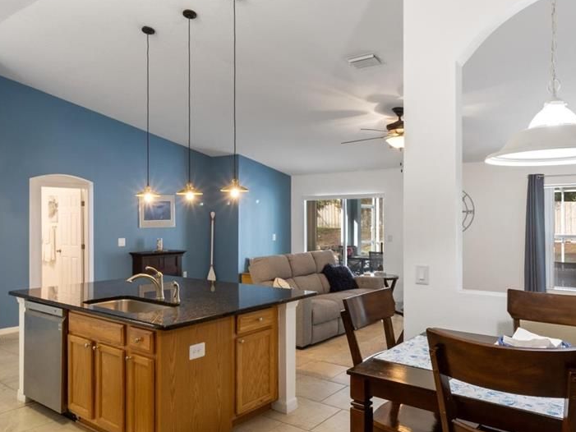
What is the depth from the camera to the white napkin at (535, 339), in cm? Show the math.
Edge pixels: (503, 335), (562, 343)
Actual size parallel to the image plane ≈ 24.1 cm
Size in pixels = √((562 - 503)² + (343 - 335)²) = 60 px
Focal length ≈ 440 px
Depth = focal length · actual size / size in pixels = 440 · 24.1 / 60 = 176.7 cm
